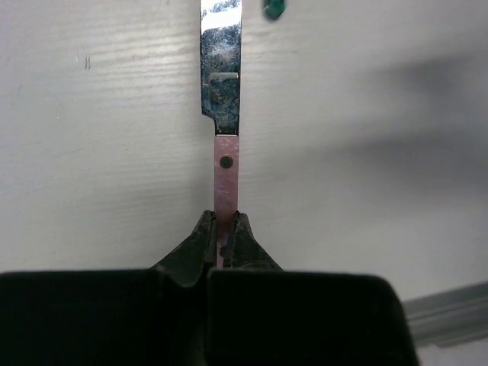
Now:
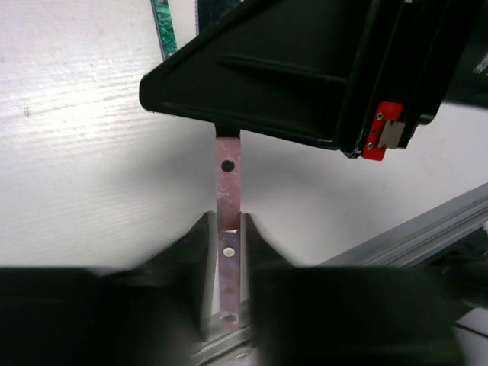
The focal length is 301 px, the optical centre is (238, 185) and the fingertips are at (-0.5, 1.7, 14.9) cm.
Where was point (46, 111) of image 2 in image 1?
[108, 64]
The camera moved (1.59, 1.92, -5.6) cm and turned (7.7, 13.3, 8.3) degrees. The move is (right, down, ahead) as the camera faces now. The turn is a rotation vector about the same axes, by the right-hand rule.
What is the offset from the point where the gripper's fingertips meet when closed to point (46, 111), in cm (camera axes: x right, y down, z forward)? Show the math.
Match in image 1: (108, 64)
Lens distortion: small
Without the rotation = (108, 64) rotated by (-7.7, -13.3, -8.3) degrees = (6, 122)
Disparity in x = 6 - 46 = -40 px
Pixels from centre = 6 - 238 = -232 px
Depth = (focal length * move right - pixels from centre * move ahead) / disparity = (301 * 1.59 - (-232) * (-5.6)) / (-40) = (478.59 - 1299.2) / (-40) = -820.61 / (-40) = 20.5 cm
Right of the camera ≈ -13.3 cm
Down from the camera ≈ -5.1 cm
From the fingertips = (right, down, depth) - fingertips = (-13.3, -5.1, 20.5) - (-0.5, 1.7, 14.9) = (-12.8, -6.8, 5.6) cm
Between the fingers? no
